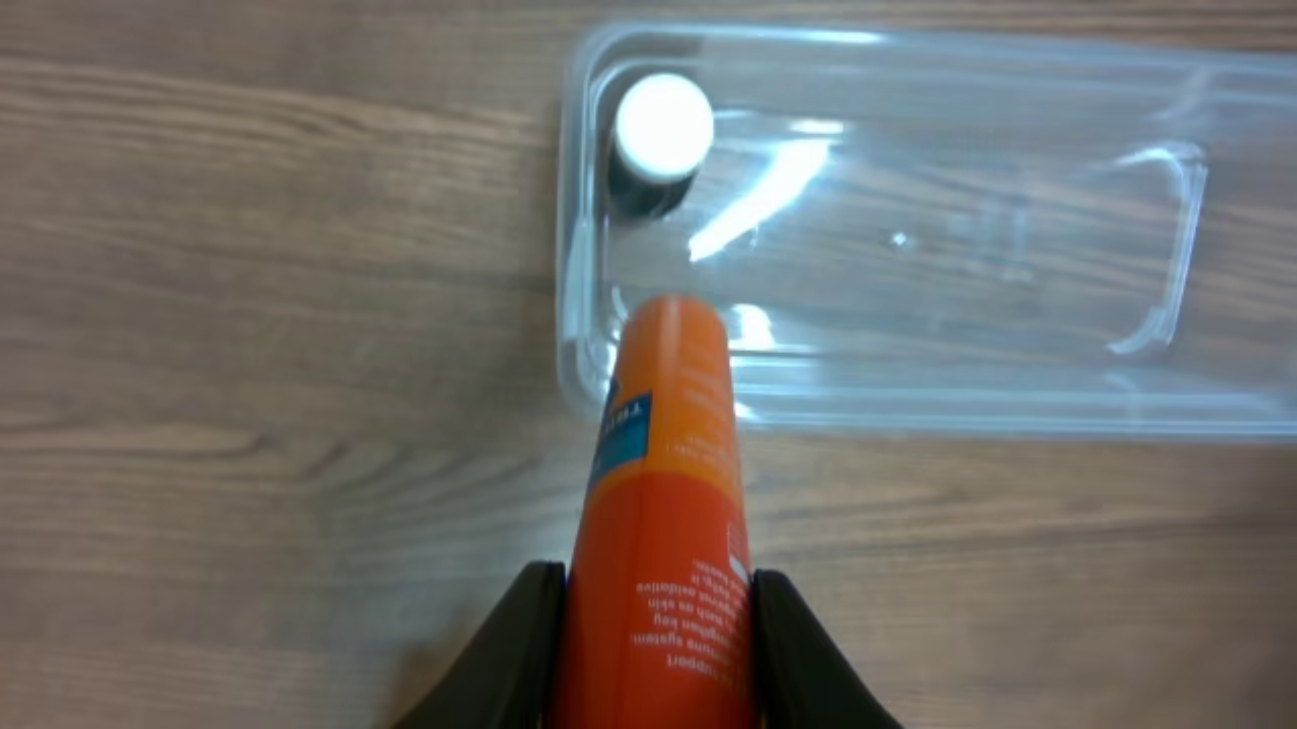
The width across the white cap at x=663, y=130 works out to 3 cm.
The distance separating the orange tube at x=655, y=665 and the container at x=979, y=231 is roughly 32 cm.
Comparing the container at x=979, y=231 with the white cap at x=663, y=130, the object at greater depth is the container.
